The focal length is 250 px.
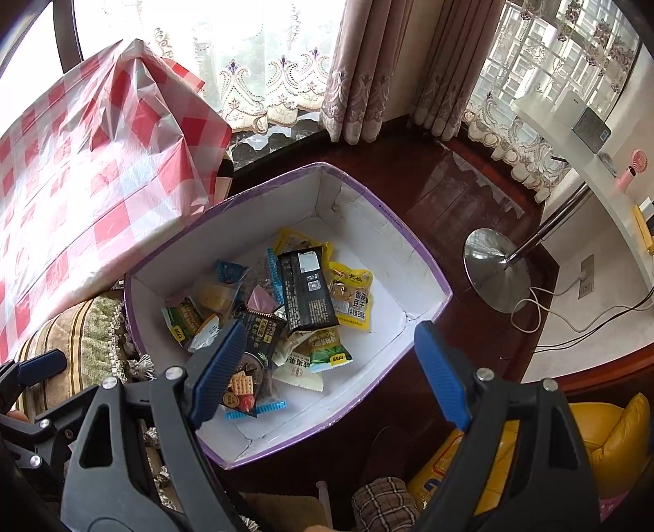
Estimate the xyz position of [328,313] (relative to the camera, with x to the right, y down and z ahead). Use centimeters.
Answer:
(-0.3, 6.7, 28.4)

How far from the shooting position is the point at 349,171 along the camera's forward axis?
3.940 ft

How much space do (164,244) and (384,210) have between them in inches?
10.44

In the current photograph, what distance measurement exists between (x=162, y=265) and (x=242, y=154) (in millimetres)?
864

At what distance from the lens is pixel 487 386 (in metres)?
0.062

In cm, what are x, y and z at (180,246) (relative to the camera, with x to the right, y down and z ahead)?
(-18.2, -1.0, 26.6)

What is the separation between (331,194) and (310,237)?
0.077m

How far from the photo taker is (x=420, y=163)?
1.345 meters

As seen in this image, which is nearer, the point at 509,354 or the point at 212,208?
the point at 212,208

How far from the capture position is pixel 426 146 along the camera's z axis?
4.692 feet

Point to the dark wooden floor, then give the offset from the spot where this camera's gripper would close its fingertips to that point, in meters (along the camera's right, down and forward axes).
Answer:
[458,192], offset (0.727, -0.392, 1.149)

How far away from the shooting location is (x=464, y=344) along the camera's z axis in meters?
0.788

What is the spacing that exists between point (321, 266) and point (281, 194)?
0.109 meters

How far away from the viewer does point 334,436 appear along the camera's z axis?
57.7 cm

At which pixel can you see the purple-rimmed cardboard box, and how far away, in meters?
(425, 262), 0.277 meters

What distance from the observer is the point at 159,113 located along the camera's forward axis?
0.231m

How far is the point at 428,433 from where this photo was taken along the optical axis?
594mm

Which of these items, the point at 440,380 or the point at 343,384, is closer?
the point at 440,380

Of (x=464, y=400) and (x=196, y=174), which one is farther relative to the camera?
(x=196, y=174)
